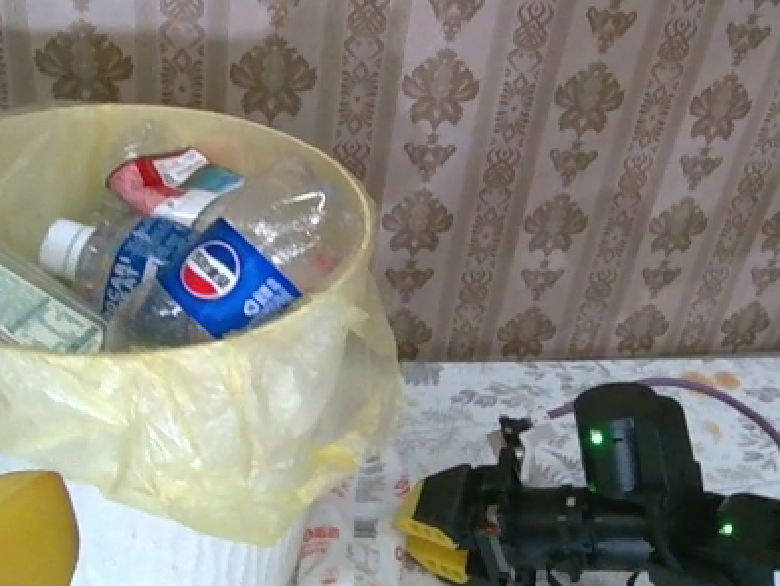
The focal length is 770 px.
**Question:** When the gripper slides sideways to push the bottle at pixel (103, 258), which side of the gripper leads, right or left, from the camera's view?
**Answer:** left

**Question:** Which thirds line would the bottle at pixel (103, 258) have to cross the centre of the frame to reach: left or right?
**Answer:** right

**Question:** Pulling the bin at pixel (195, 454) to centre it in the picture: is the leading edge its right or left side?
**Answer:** right

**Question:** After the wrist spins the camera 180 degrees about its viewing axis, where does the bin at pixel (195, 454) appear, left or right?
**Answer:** right

